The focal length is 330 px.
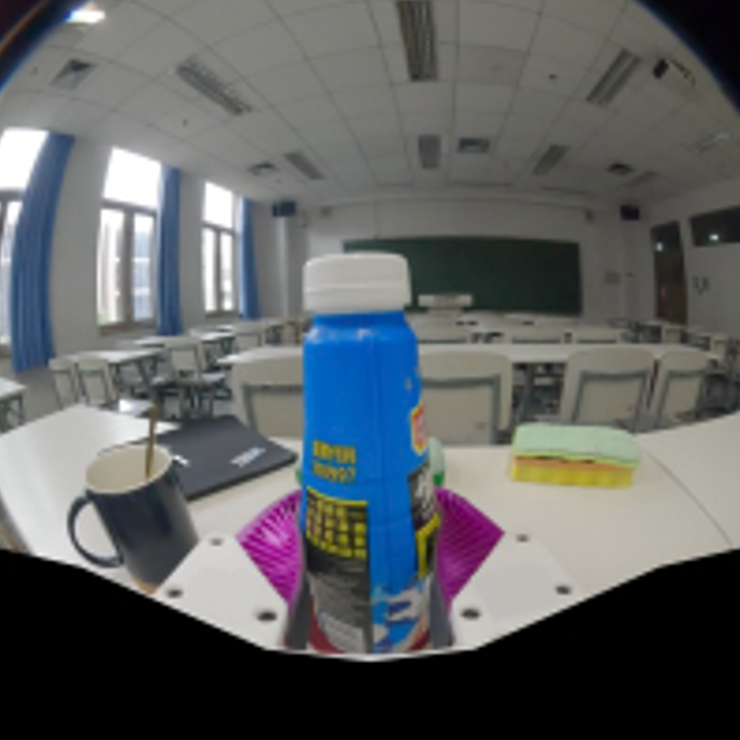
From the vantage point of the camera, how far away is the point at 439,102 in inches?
89.95

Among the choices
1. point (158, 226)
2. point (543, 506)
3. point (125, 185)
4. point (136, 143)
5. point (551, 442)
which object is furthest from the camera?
point (158, 226)

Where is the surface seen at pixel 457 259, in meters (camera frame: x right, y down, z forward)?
(1.557, -1.949, 5.432)

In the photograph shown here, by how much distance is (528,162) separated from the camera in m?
3.503

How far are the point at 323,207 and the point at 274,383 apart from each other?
18.722ft

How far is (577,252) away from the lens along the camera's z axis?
4.947 metres

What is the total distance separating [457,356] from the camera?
99.1cm

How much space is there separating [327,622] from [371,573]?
0.191 ft

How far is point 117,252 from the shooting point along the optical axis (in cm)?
269.3

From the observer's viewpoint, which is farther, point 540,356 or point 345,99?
point 345,99

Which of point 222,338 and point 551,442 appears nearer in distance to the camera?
point 551,442

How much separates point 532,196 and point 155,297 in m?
6.320

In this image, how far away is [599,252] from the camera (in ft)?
15.930

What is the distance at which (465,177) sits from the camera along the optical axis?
4396mm

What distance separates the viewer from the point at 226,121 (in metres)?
2.265

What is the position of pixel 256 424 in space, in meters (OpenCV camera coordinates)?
(-0.383, 0.183, 1.046)

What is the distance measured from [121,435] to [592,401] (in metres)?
1.373

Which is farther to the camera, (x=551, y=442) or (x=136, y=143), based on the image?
(x=136, y=143)

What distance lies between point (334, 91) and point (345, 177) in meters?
2.324

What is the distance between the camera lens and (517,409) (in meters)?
1.326

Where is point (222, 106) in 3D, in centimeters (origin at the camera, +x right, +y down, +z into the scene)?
(-135.0, -239.1, 197.2)

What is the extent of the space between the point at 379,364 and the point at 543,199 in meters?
6.579

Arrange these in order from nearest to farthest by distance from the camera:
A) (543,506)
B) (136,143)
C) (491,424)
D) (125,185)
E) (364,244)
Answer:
(543,506)
(491,424)
(136,143)
(125,185)
(364,244)
